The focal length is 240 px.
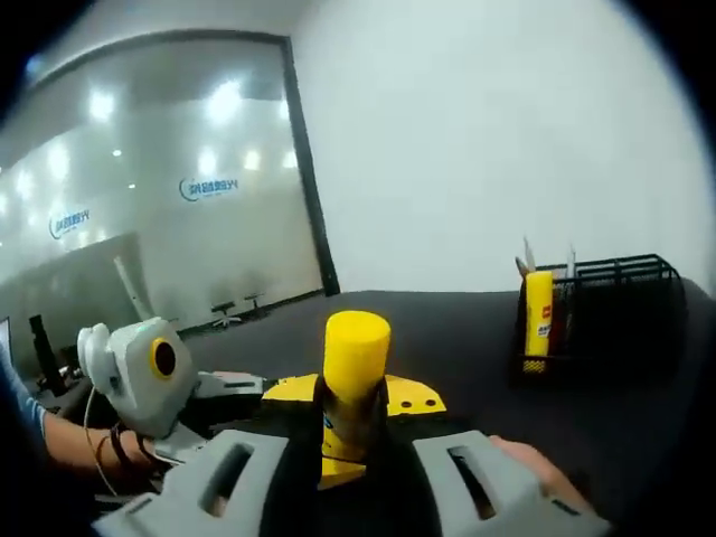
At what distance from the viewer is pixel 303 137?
3.139ft

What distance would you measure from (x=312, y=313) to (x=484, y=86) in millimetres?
816

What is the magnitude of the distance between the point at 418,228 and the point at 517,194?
11.90 inches

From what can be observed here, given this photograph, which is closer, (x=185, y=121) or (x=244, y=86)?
(x=185, y=121)

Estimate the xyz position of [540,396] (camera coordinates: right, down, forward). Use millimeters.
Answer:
(182, 127, 154)

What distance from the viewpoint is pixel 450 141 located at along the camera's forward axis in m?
0.513

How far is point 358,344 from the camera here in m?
0.094

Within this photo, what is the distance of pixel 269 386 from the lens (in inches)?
6.55

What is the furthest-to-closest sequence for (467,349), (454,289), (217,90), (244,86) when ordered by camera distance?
(244,86) > (217,90) > (454,289) > (467,349)

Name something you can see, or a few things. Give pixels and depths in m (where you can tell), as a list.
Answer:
- table (448, 336): 0.365 m
- holder (610, 308)

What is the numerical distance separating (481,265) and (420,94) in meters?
0.506

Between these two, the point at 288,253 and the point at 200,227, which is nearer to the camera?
the point at 200,227

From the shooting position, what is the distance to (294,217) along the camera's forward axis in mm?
964

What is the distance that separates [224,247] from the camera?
77.3 centimetres

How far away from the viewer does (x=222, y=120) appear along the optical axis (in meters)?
0.735

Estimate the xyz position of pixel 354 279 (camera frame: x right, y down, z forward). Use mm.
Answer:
(-10, 44, 936)

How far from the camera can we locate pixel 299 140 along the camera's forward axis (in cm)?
95.9

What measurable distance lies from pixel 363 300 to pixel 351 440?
64.9 centimetres
